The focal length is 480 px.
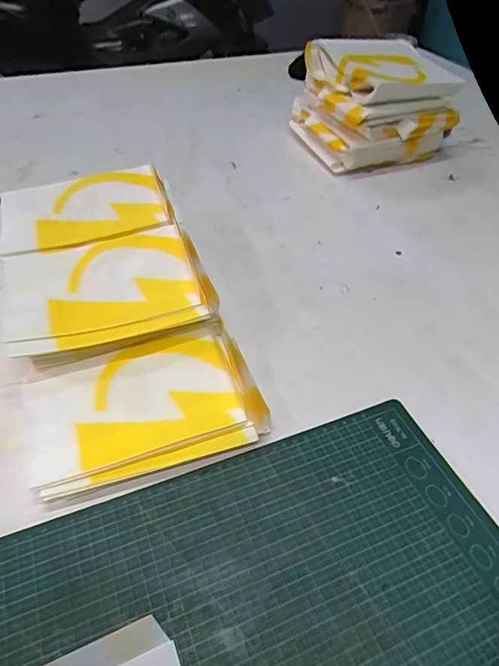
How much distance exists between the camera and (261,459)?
40.7 centimetres

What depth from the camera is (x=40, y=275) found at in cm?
48.0

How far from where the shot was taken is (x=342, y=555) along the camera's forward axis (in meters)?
0.35

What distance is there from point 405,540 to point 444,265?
393mm

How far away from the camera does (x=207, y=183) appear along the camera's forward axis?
76.4cm

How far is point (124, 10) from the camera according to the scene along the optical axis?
6.960 feet

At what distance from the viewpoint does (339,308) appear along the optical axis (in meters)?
0.55

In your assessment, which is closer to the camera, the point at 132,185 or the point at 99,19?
the point at 132,185

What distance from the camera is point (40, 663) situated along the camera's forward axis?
0.30 m

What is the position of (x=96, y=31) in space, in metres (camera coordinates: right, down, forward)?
(-0.667, -1.315, 2.104)

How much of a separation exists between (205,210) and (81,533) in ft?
1.52

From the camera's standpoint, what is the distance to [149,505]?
1.238 ft

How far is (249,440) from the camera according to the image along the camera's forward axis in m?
0.41

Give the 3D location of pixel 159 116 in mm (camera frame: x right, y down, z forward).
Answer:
(-196, -474, 1056)

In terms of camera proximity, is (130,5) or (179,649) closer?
(179,649)

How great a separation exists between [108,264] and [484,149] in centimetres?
74.9

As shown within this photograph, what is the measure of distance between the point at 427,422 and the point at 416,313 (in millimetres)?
155

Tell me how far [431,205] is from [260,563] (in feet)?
1.99

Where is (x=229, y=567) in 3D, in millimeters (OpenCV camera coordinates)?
(-14, 166, 343)

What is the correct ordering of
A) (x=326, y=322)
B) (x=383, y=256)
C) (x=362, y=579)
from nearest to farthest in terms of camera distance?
(x=362, y=579), (x=326, y=322), (x=383, y=256)

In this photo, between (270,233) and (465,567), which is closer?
(465,567)

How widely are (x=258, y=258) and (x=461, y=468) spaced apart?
0.34m

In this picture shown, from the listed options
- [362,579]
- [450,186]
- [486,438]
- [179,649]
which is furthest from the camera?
[450,186]
